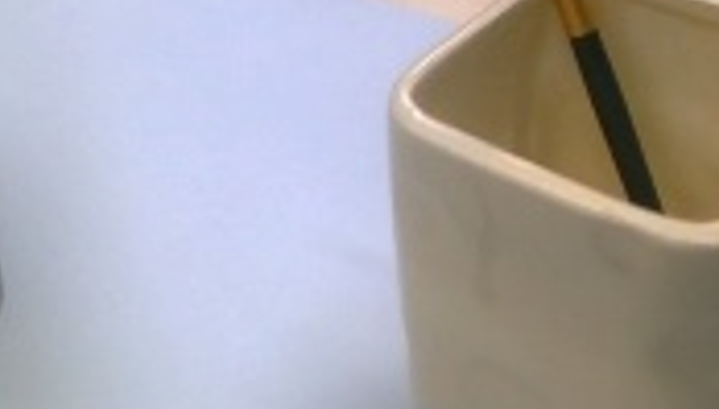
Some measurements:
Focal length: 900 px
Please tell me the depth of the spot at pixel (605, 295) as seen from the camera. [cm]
17 cm

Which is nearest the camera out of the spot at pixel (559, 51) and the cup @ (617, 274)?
the cup @ (617, 274)

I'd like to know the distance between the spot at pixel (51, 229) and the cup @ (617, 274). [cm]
23 cm

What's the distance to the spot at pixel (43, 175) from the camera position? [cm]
36 cm

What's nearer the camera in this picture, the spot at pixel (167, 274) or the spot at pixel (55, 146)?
the spot at pixel (167, 274)

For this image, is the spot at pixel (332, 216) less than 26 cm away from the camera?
no

